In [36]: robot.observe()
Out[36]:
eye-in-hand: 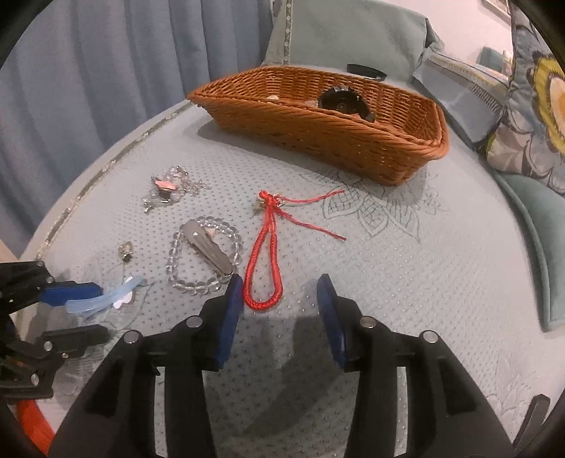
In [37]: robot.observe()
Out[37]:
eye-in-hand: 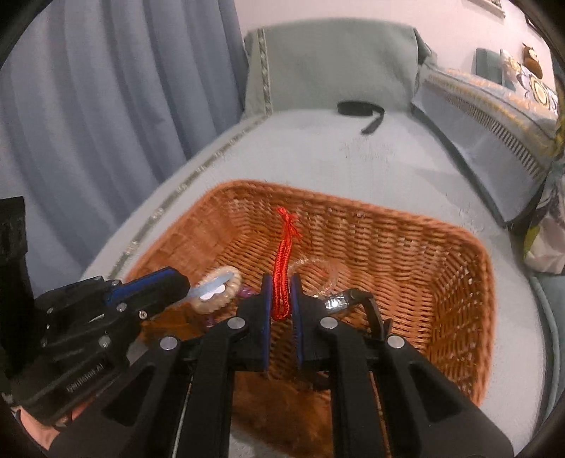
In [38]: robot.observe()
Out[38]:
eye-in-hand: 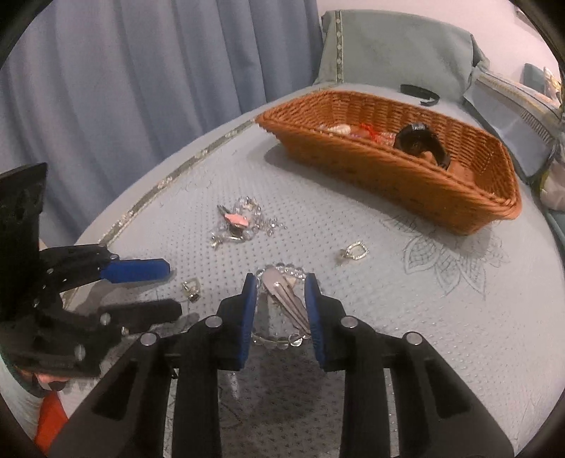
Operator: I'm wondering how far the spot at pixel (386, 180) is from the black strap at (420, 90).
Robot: 34.8 inches
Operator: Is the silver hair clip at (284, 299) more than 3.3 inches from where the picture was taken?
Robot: yes
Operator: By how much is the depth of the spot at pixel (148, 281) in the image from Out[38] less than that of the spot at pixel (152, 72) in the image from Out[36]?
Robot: 10.8 inches
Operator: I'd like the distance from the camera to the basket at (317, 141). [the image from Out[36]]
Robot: 7.3 inches
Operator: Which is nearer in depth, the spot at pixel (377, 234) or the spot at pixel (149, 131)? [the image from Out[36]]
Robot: the spot at pixel (377, 234)
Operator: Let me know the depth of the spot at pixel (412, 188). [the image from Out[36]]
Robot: 7.4 inches
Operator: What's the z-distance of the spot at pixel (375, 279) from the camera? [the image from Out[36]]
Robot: 5.1 inches
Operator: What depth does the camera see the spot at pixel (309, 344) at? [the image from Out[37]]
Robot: 2.9 inches
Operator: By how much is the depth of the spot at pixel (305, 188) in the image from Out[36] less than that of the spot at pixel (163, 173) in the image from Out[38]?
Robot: 6.0 inches
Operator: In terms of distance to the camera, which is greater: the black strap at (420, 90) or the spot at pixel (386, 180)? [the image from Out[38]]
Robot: the black strap at (420, 90)
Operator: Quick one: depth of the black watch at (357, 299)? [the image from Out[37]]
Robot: 4.9 inches
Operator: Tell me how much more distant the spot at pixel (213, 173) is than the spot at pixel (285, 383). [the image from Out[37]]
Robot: 12.3 inches
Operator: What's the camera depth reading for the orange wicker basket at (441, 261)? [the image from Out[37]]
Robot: 6.1 inches
